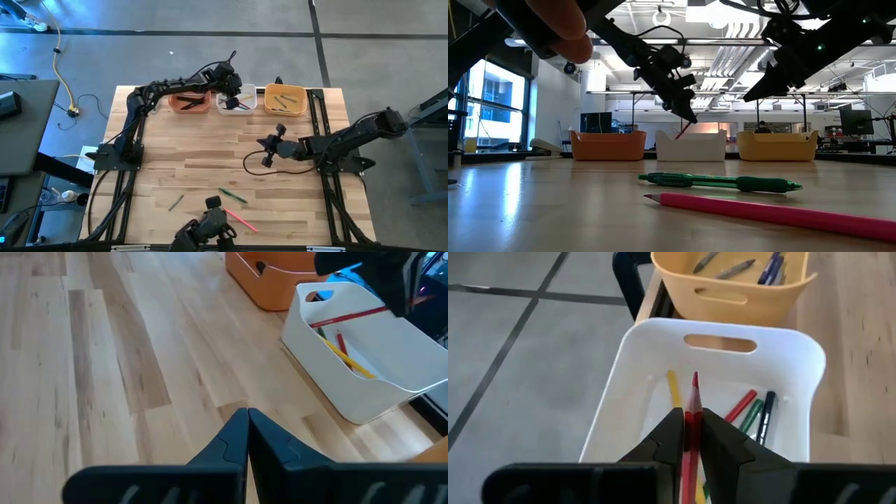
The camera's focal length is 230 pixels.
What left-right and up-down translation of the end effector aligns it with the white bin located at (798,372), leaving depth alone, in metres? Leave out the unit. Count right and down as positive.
[+0.079, -0.006]

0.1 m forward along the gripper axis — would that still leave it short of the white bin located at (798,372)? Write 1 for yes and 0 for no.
0

